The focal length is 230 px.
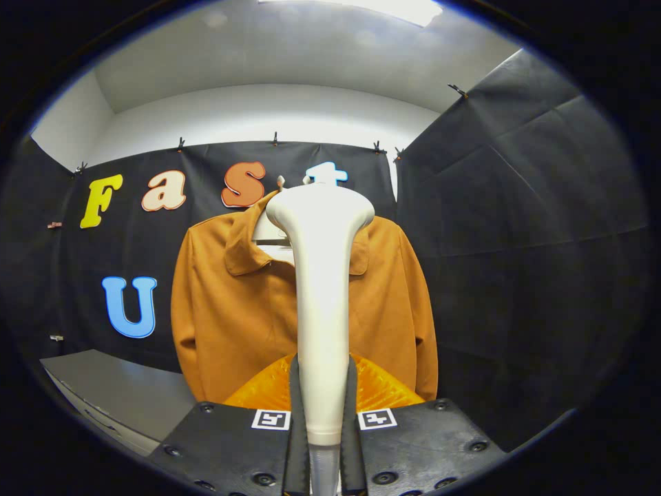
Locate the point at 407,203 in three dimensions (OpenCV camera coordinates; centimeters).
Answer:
(41.5, -27.8, 115.2)

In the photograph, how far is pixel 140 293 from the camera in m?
0.695

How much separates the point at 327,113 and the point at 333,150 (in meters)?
0.397

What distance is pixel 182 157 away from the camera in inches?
34.94

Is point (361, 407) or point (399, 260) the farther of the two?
point (399, 260)

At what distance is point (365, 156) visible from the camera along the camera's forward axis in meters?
1.216

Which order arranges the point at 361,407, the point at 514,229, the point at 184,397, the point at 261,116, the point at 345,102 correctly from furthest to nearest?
1. the point at 345,102
2. the point at 261,116
3. the point at 514,229
4. the point at 184,397
5. the point at 361,407

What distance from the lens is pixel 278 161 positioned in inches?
40.71

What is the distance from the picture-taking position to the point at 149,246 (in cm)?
75.7

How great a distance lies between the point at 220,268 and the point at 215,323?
0.103 m

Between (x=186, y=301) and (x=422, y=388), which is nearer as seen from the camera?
(x=186, y=301)

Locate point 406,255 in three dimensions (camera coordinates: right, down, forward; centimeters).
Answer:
(14.5, 1.5, 41.3)

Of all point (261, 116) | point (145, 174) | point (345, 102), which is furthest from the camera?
point (345, 102)

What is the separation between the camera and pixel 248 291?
33.0cm

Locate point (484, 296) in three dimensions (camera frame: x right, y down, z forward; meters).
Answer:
(0.506, 0.175, 0.600)

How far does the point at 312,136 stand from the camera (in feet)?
3.772

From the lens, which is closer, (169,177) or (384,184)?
(169,177)

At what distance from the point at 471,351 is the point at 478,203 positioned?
0.592 metres

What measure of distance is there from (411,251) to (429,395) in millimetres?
363

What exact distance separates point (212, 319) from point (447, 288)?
2.662ft

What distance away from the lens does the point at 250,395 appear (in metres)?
0.077

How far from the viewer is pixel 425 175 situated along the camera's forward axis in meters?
0.994

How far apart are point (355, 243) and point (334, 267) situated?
0.253m
